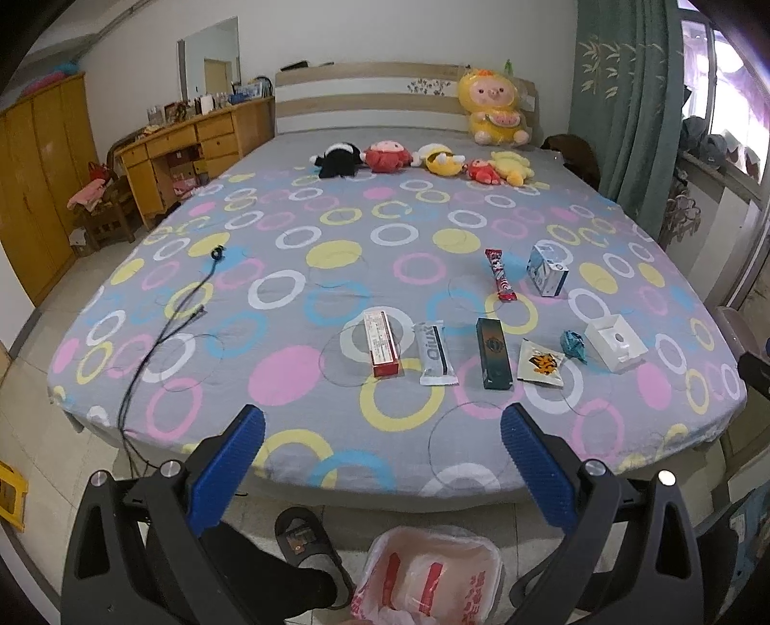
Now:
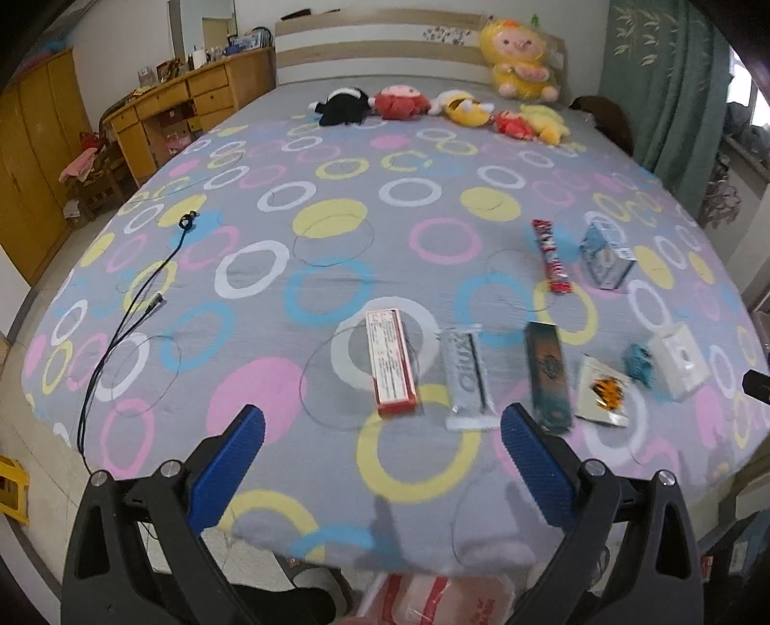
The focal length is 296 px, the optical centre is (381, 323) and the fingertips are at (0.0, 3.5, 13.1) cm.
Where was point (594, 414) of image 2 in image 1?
[532, 376]
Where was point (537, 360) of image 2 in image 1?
[484, 341]
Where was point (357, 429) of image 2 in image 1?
[359, 385]
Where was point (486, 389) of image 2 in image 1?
[446, 359]
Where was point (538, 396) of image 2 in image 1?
[484, 363]
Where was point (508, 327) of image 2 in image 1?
[465, 323]
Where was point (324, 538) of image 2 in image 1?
[336, 462]
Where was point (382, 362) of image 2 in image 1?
[375, 342]
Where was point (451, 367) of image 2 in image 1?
[422, 345]
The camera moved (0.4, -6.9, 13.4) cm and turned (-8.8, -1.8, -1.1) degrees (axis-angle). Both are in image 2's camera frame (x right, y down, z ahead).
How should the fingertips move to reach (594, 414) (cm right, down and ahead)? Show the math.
In image 1: (532, 376)
Lens distortion: too large to triangulate
Estimated depth ≈ 22.9 cm
Right of the camera ≈ 21.3 cm
Down from the camera ≈ 9.1 cm
Offset = (right, down, depth) - fingertips = (21.3, 9.1, 22.9) - (0.0, 3.5, 13.1) = (21.3, 5.6, 9.8) cm
If I closed now, would that point be between the fingertips? no
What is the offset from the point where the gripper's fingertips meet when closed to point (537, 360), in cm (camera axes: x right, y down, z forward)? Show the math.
In image 1: (484, 341)
Lens distortion: large, but it has little effect on this depth
Corrected for the turn = (484, 341) rotated by (8.8, 1.8, 1.1) degrees = (495, 297)
Disparity in y = 297 - 360 = -63 px
Pixels from centre = 297 - 323 = -26 px
Depth = (focal length · move down - pixels from centre · move ahead) / disparity = (296 · (-6.9) - (-26) · 13.4) / (-63) = (-2042.4 - (-348.4)) / (-63) = -1694 / (-63) = 26.9 cm
Right of the camera ≈ 15.8 cm
Down from the camera ≈ 3.7 cm
Offset = (right, down, depth) - fingertips = (15.8, 3.7, 26.9) - (0.0, 3.5, 13.1) = (15.8, 0.2, 13.8) cm
If I closed now, would that point be between the fingertips? no
